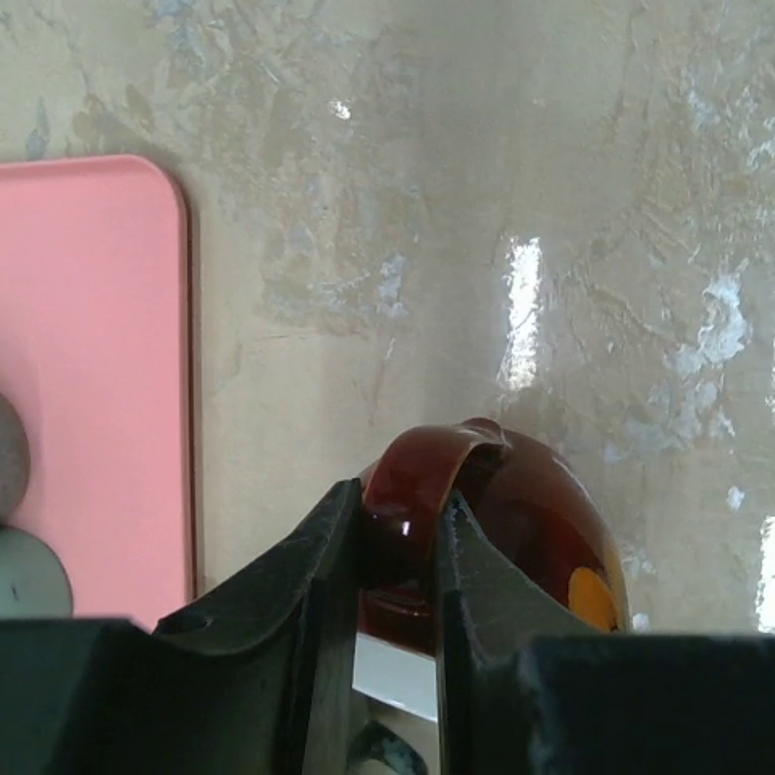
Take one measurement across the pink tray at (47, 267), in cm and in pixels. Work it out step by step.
Real size ≈ 22.1 cm
Edge pixels: (44, 163), (51, 545)
Apparent size = √((51 − 44)² + (545 − 163)²) = 382 px
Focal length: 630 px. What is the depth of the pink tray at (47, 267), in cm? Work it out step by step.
Depth = focal length × real size ÷ apparent size = 630 × 22.1 ÷ 382 = 36.4 cm
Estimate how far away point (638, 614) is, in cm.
28.0
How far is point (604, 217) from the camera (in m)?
0.269
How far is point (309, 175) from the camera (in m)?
0.308
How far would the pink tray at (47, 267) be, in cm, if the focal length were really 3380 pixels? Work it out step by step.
Depth = focal length × real size ÷ apparent size = 3380 × 22.1 ÷ 382 = 195.5 cm
